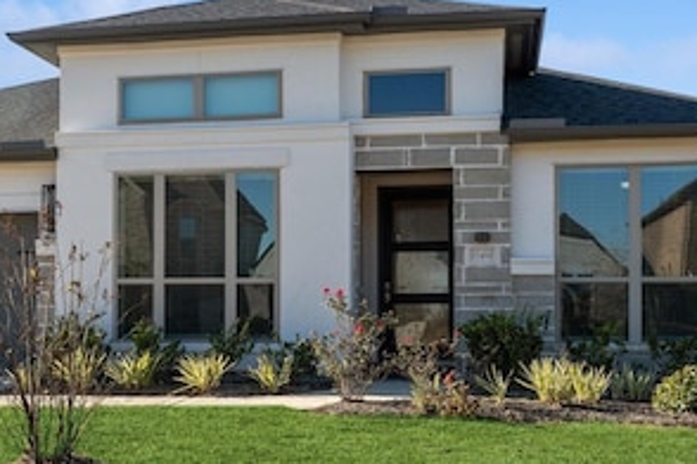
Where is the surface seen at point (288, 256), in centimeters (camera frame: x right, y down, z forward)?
(-77, 32, 1148)

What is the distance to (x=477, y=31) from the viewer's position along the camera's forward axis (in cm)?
1145

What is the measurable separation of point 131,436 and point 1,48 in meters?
8.11

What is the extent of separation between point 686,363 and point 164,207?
22.0ft

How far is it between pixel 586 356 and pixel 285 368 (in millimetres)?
3543

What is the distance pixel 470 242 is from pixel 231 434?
463 centimetres

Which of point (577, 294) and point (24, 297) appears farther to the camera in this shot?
point (577, 294)

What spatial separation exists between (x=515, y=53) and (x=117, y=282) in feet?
20.5

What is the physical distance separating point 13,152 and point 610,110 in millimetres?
7886

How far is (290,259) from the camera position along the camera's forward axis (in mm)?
11471

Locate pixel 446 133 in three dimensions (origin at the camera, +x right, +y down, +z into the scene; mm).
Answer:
(1232, -1238, 11457)

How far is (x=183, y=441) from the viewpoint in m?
7.65

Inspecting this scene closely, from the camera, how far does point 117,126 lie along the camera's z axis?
11.9 metres

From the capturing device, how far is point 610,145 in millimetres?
11209

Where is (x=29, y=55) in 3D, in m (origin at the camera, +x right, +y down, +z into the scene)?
(-4.66, -2.58, 13.05)

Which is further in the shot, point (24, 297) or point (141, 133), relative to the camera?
point (141, 133)

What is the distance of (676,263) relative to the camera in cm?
1119

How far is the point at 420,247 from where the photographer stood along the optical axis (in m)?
13.8

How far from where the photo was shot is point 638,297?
11.2 metres

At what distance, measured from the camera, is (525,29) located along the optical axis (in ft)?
38.2

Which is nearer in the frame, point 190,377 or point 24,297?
point 24,297
